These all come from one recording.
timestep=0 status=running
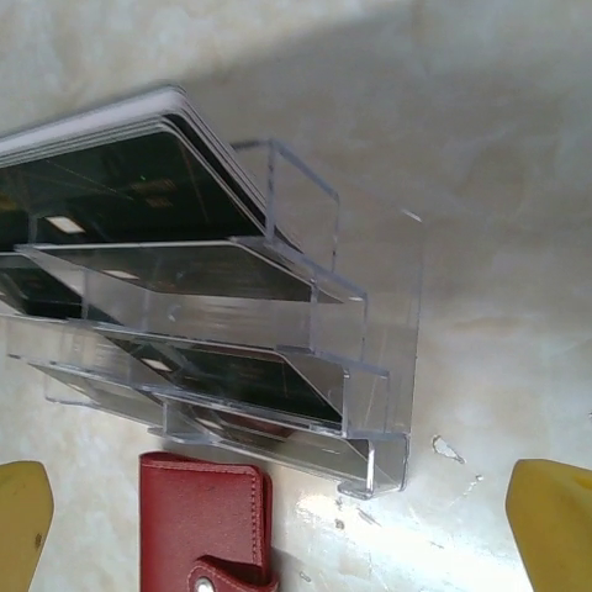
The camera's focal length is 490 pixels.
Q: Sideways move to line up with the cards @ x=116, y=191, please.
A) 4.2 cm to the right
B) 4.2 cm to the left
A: B
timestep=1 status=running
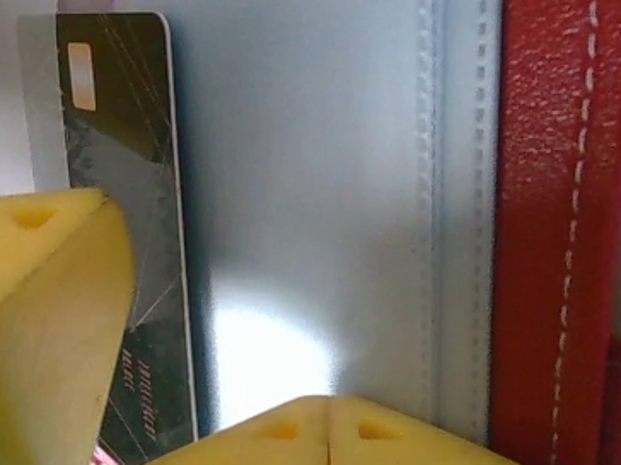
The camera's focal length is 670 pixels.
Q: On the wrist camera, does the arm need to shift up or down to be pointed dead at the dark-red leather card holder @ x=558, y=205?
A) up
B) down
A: A
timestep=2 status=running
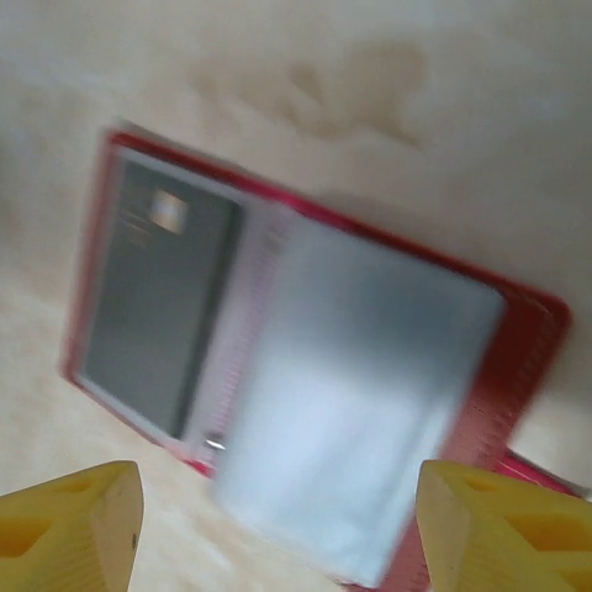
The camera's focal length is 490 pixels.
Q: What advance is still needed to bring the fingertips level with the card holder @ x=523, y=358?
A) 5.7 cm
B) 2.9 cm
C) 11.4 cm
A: B
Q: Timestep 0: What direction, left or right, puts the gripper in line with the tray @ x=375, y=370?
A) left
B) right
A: B
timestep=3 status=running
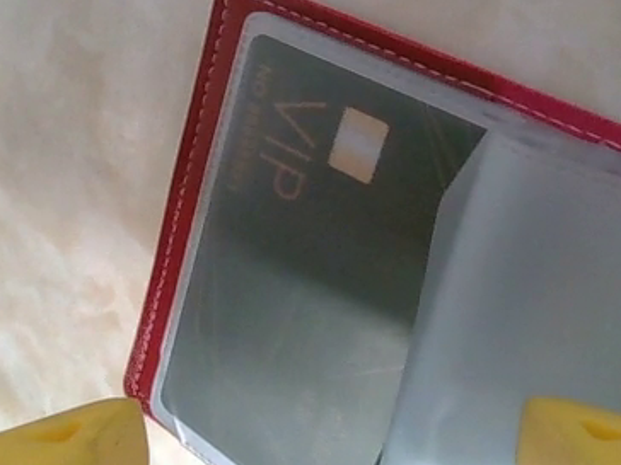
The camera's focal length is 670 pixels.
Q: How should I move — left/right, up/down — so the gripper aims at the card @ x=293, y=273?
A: 0.7 cm to the left / 0.2 cm up
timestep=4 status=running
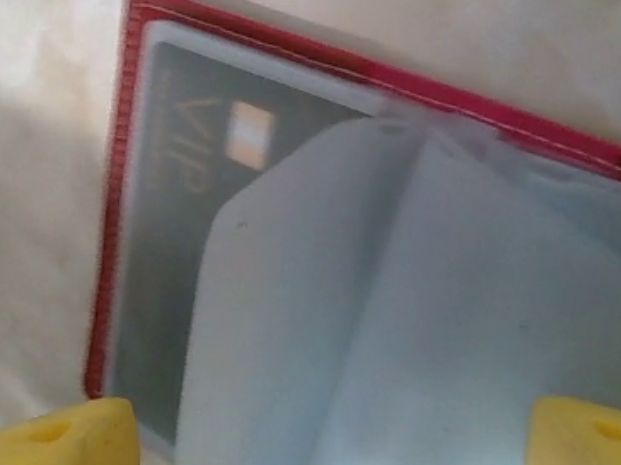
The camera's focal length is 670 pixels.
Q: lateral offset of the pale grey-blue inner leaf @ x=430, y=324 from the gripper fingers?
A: 1.6 cm to the right
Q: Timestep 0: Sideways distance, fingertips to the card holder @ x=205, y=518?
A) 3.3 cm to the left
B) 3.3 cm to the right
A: A
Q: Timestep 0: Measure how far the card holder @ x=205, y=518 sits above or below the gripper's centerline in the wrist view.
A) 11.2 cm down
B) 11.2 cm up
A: A
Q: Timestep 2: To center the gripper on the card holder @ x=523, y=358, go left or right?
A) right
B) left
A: A
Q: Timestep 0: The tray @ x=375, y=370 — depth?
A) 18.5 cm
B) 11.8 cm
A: A
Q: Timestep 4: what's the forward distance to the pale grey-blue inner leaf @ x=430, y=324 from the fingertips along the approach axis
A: 1.7 cm
